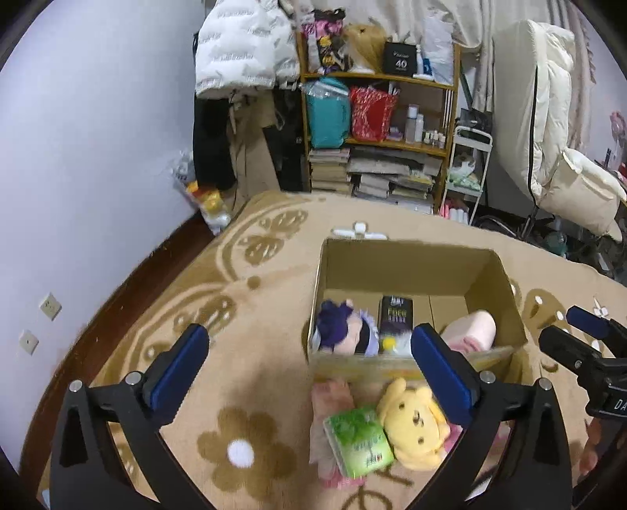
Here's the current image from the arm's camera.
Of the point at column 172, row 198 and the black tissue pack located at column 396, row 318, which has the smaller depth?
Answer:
The black tissue pack located at column 396, row 318 is nearer.
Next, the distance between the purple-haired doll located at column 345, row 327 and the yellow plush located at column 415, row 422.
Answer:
Roughly 13.1 centimeters.
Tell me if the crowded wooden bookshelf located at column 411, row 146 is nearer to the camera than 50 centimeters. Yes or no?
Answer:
No
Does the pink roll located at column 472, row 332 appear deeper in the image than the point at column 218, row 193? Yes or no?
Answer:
No
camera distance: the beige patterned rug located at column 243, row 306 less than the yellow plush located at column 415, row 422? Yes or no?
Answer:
No
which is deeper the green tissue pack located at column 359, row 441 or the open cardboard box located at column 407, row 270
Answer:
The open cardboard box, by depth.
